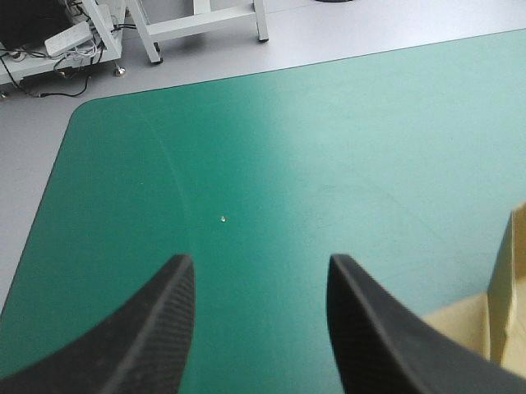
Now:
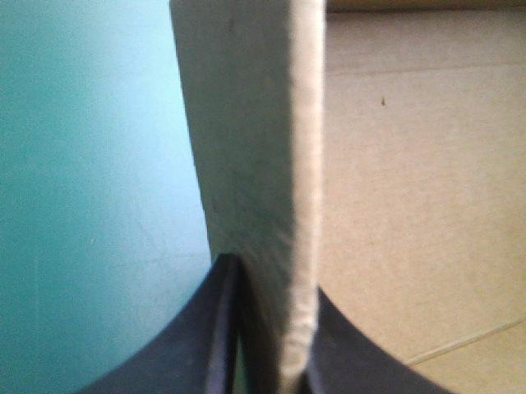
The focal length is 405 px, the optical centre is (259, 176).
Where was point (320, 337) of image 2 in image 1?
on the gripper
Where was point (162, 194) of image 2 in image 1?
[454, 212]
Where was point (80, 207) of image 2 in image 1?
[387, 223]
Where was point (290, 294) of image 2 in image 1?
moved
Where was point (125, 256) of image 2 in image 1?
[436, 262]
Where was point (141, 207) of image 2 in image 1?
[438, 223]
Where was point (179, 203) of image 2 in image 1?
[473, 220]
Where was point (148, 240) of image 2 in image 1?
[453, 249]
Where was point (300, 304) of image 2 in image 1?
moved
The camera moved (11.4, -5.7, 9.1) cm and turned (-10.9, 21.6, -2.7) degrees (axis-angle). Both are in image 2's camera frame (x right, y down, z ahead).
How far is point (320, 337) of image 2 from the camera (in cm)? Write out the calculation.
Match in image 1: it moves with the camera, so can't triangulate
Estimated depth ≈ 7.5 cm
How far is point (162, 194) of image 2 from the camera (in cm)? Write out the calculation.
Match in image 1: (454, 212)
Lens distortion: small
With the camera's turn undone = (454, 212) rotated by (10.9, -21.6, 2.7) degrees = (288, 139)
Parallax in x = 288 - 162 = 126 px
Pixels from centre = 288 - 259 = 29 px
Depth = (focal length * move right - pixels from centre * move ahead) / parallax = (405 * 11.4 - 29 * 9.1) / 126 = (4617 - 263.9) / 126 = 4353.1 / 126 = 34.5 cm
